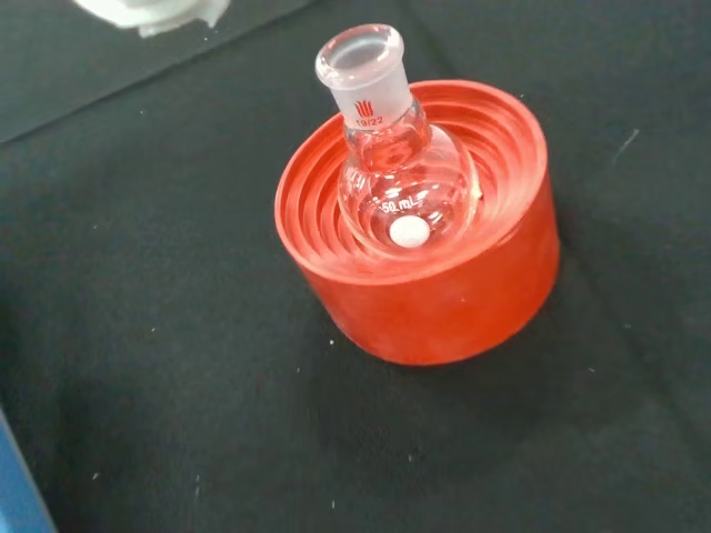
- Say the depth of the spot at pixel (22, 18). A rough figure will do.
- about 53cm
- Say the depth of the spot at pixel (230, 258). A rough figure will do.
- about 30cm
- Say the depth of the spot at pixel (472, 321). A rough figure will do.
- about 22cm
- Say the depth of the spot at pixel (632, 472). A rough figure will do.
- about 20cm
- Say the depth of the spot at pixel (101, 423). A rough figure will do.
- about 27cm
- Say the depth of the spot at pixel (351, 473). A rough figure will do.
- about 22cm
